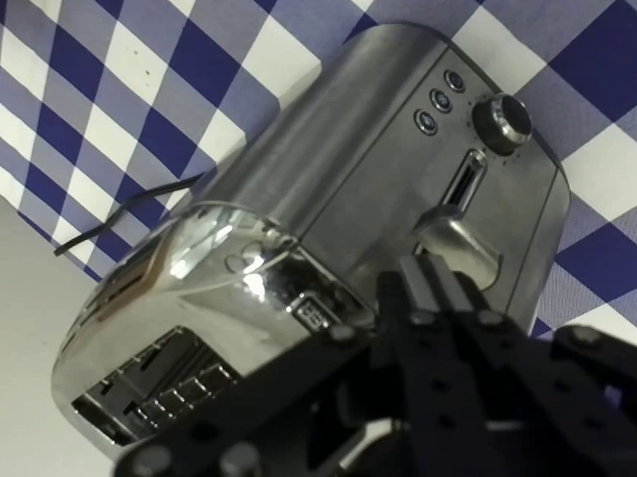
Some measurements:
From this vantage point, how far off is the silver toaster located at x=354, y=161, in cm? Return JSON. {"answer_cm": 21.3}
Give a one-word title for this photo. Toaster
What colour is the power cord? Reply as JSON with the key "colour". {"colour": "black"}
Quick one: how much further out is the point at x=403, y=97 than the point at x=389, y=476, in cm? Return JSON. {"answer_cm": 15.9}
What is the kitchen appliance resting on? It is resting on a checkered cloth.
